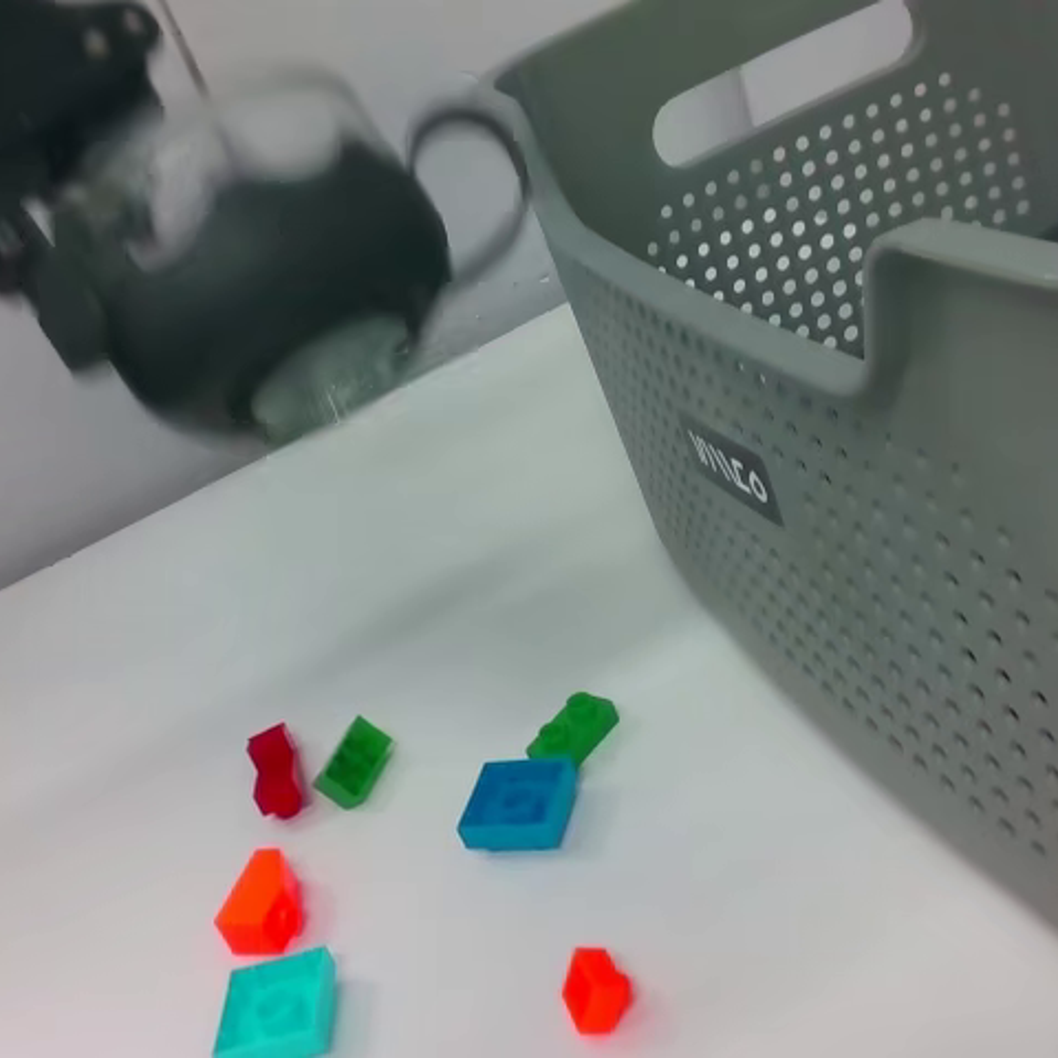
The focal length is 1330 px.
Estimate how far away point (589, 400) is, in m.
0.687
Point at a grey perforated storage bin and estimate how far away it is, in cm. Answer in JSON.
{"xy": [915, 486], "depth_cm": 26.9}
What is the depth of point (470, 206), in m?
0.802
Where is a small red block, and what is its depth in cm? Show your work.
Location: (598, 992)
Edge pixels: (563, 990), (631, 990)
Span in the image = 631 − 563 = 68 px
True span ≈ 1.8 cm
Distance = focal length × true span ÷ span in the image = 1330 × 1.8 ÷ 68 = 35.2 cm
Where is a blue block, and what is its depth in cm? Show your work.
Location: (519, 805)
Edge pixels: (468, 803), (571, 803)
Span in the image = 571 − 468 = 103 px
True span ≈ 3.4 cm
Distance = focal length × true span ÷ span in the image = 1330 × 3.4 ÷ 103 = 43.9 cm
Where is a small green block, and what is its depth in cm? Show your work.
Location: (353, 770)
Edge pixels: (334, 801), (378, 730)
Span in the image = √((378 − 334)² + (801 − 730)²) = 84 px
True span ≈ 3.1 cm
Distance = focal length × true span ÷ span in the image = 1330 × 3.1 ÷ 84 = 49.1 cm
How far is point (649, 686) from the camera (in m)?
0.472
